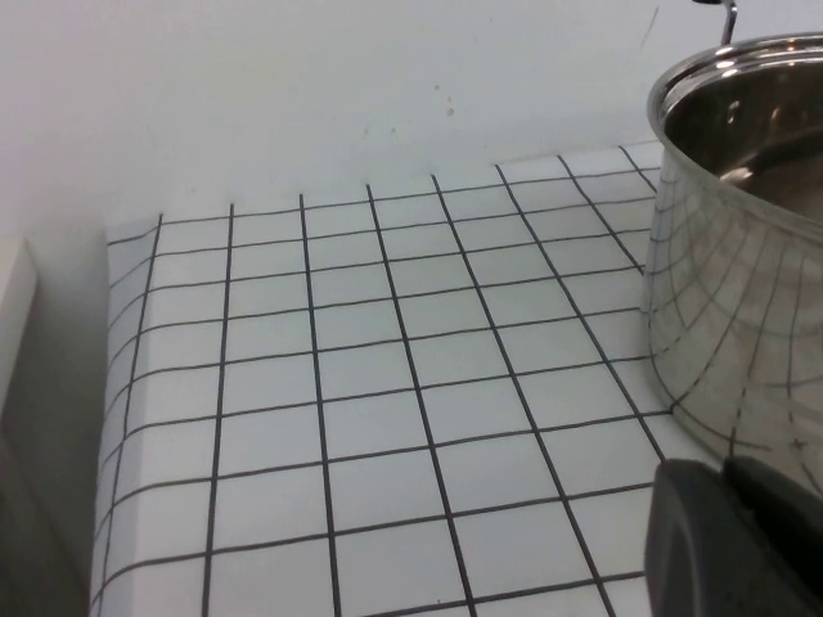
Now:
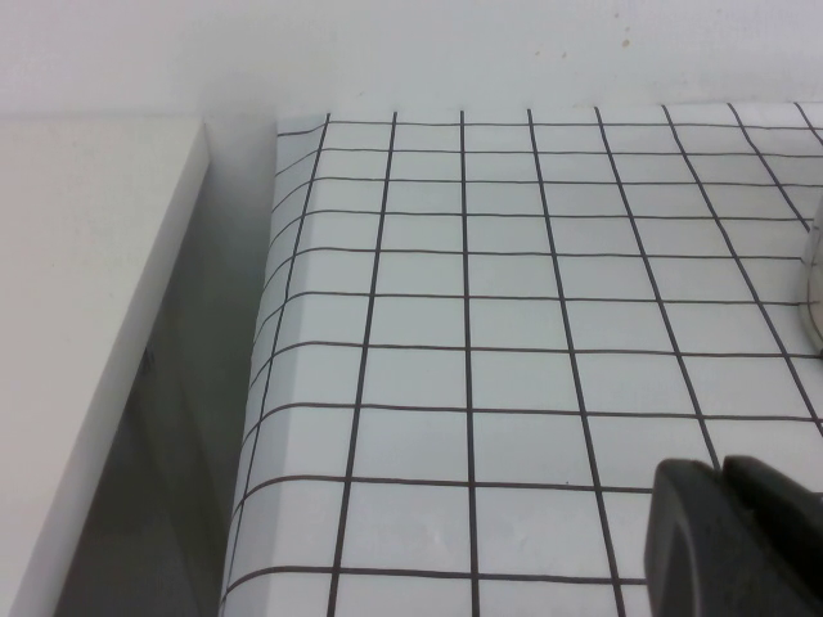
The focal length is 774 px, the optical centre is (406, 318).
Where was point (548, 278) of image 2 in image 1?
[402, 367]
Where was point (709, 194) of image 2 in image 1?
[548, 252]
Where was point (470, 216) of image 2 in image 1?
[317, 309]
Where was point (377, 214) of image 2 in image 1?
[219, 320]
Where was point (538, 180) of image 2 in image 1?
[383, 260]
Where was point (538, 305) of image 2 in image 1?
[394, 398]
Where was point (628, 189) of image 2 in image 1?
[472, 258]
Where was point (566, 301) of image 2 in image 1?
[422, 390]
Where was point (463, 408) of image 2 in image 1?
[324, 533]
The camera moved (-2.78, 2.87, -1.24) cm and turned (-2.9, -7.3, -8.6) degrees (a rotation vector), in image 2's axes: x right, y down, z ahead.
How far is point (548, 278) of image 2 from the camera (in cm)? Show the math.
Match in image 1: (402, 367)
Lens distortion: small
Without the rotation = (402, 367) rotated by (2.9, 7.3, 8.6) degrees = (496, 334)
Shift in y = 334 − 278 = 56 px
Pixels from centre = 334 − 318 = 16 px
Depth = (focal length × move down − pixels from centre × move ahead) / shift = (774 × 2.87 − 16 × (-1.24)) / 56 = (2221.38 − (-19.84)) / 56 = 2241.22 / 56 = 40.0 cm
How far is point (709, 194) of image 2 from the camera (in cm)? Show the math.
Match in image 1: (548, 252)
Lens distortion: small
Without the rotation = (548, 252) rotated by (2.9, 7.3, 8.6) degrees = (665, 240)
Shift in y = 240 − 194 = 46 px
Pixels from centre = 240 − 318 = -78 px
Depth = (focal length × move down − pixels from centre × move ahead) / shift = (774 × 2.87 − (-78) × (-1.24)) / 46 = (2221.38 − 96.72) / 46 = 2124.66 / 46 = 46.2 cm
